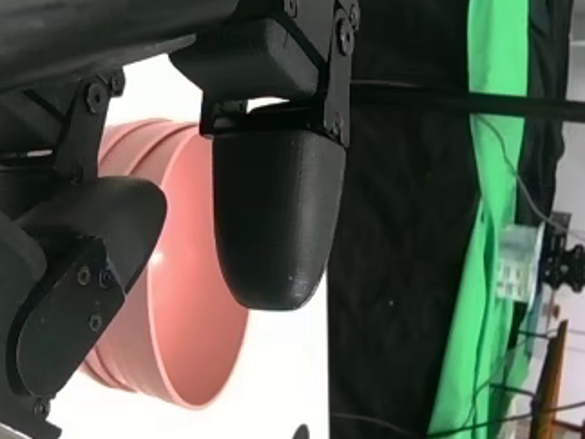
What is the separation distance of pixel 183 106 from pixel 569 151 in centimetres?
156.4

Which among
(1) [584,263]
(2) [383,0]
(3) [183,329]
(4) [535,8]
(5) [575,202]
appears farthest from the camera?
(5) [575,202]

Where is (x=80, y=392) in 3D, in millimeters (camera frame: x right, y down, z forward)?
(-111, 91, 373)

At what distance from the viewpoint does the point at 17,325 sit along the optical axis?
9.6 centimetres

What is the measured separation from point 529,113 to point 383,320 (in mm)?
343

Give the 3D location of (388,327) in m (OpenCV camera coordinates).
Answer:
(0.132, 0.149, 1.009)

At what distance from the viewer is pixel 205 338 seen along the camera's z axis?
350mm

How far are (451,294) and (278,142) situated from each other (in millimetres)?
859

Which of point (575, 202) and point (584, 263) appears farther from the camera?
point (575, 202)

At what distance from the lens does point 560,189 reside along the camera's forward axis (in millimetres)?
1840

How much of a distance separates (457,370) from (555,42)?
2.226ft

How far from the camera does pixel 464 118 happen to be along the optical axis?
0.914 metres

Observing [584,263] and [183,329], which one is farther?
[584,263]

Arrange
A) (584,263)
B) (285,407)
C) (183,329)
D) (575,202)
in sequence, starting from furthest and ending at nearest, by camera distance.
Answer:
1. (575,202)
2. (584,263)
3. (285,407)
4. (183,329)

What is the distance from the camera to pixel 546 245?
138.0cm

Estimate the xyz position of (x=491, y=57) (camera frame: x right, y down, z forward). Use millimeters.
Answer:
(235, -192, 857)

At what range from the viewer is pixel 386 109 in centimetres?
93.9

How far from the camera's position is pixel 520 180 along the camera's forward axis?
3.738ft

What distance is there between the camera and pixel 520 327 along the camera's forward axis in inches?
53.83

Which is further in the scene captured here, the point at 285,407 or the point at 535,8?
the point at 535,8

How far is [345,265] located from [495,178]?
0.234 m

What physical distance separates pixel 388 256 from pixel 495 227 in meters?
0.158

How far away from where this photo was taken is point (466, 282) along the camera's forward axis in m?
0.951
